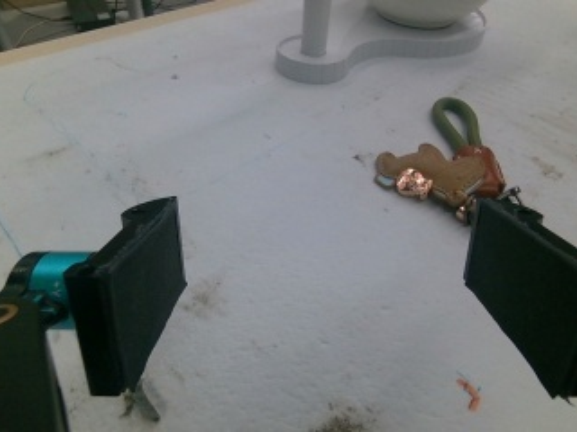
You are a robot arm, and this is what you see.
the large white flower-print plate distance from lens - Not visible.
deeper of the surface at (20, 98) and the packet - Not found.
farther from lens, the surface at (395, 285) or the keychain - The keychain.
